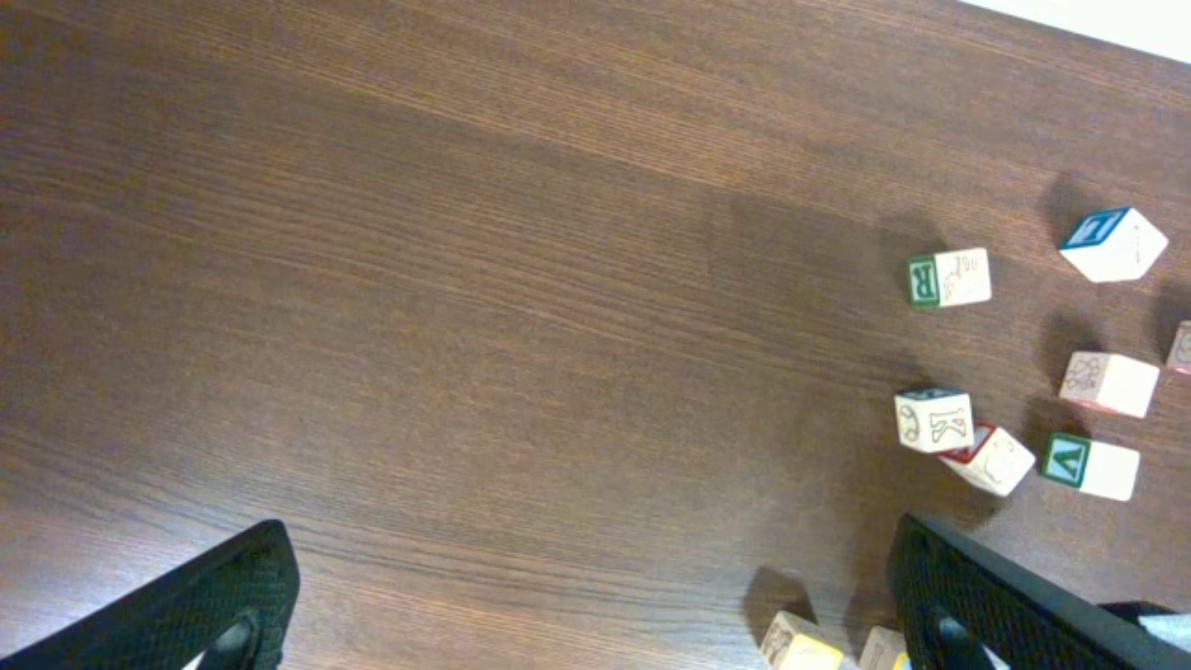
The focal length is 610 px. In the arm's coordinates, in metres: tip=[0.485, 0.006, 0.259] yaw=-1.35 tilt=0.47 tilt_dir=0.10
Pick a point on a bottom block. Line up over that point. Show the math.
Bottom block: pixel (1093, 466)
Going straight down, the gripper lands at: (567, 395)
Offset right in the picture ≈ 0.307 m
Offset up in the picture ≈ -0.037 m
Picture right, in the arm's axes = (cos(yaw), sin(yaw)) = (cos(-1.35), sin(-1.35)) = (0.219, -0.976)
Picture up, in the arm's axes = (-sin(yaw), cos(yaw)) = (0.976, 0.219)
Move = offset right · picture right + offset up · picture up = 0.307 · (0.219, -0.976) + (-0.037) · (0.976, 0.219) = (0.031, -0.308) m
Target = tip + move = (0.485, 0.006) + (0.031, -0.308) = (0.516, -0.302) m
Distance to move = √(0.031² + (-0.308)²) = 0.310 m
Already lined up (within 0.02 m)? 0.310 ≥ 0.02, so no
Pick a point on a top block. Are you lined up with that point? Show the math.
Top block: pixel (1113, 244)
Going straight down, the gripper lands at: (567, 395)
Offset right in the picture ≈ 0.314 m
Offset up in the picture ≈ 0.093 m
Picture right, in the arm's axes = (cos(yaw), sin(yaw)) = (cos(-1.35), sin(-1.35)) = (0.219, -0.976)
Picture up, in the arm's axes = (-sin(yaw), cos(yaw)) = (0.976, 0.219)
Move = offset right · picture right + offset up · picture up = 0.314 · (0.219, -0.976) + 0.093 · (0.976, 0.219) = (0.160, -0.286) m
Target = tip + move = (0.485, 0.006) + (0.160, -0.286) = (0.645, -0.280) m
Distance to move = √(0.160² + (-0.286)²) = 0.328 m
Lined up (within 0.02 m)? 0.328 ≥ 0.02, so no
